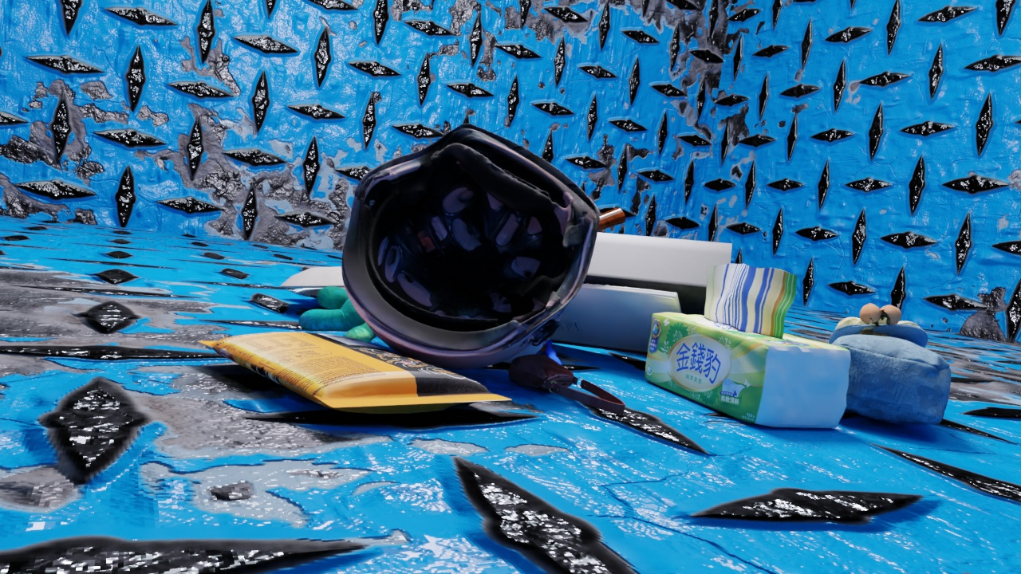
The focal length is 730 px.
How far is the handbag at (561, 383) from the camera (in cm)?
67.0
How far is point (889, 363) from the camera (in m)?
0.710
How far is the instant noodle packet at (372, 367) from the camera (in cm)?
59.5
